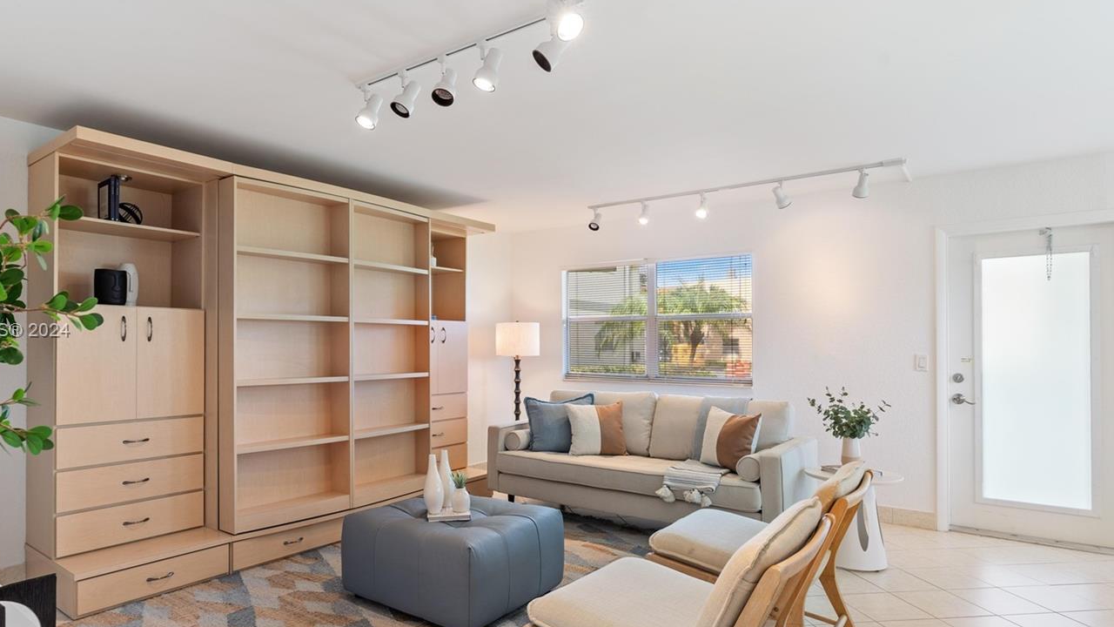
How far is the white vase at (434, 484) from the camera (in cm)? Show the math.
Opposite edges: (433, 453), (433, 515)
Physical size ≈ 30.7 cm
Apparent size = 515 − 453 = 62 px
Focal length ≈ 650 px
Distance from the camera = focal length × physical size / apparent size = 650 × 30.7 / 62 = 321.9 cm
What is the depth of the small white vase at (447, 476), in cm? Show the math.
Opposite edges: (444, 449), (449, 512)
Physical size ≈ 32.5 cm
Apparent size = √((449 − 444)² + (512 − 449)²) = 63 px
Distance from the camera = focal length × physical size / apparent size = 650 × 32.5 / 63 = 335.3 cm
